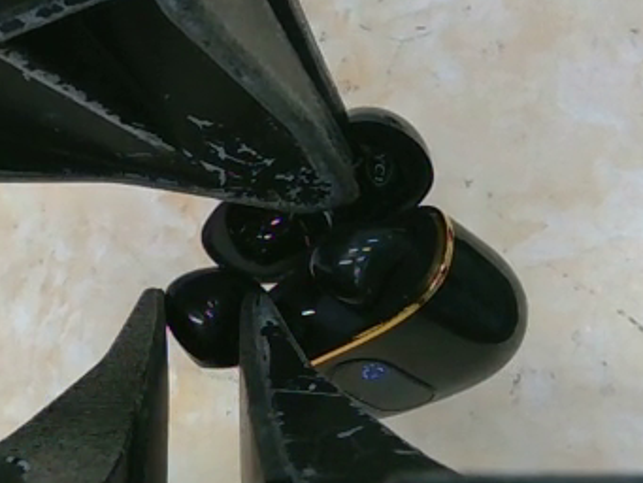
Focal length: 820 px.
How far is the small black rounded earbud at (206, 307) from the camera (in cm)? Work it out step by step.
Actual size ≈ 1.6 cm
Edge pixels: (192, 354), (220, 268)
Size in the image = √((220 − 192)² + (354 − 268)²) = 90 px
Depth = focal length × actual size / size in the image = 820 × 1.6 / 90 = 14.6 cm
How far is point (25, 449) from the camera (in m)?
0.079
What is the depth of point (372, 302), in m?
0.140
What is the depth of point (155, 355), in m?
0.114
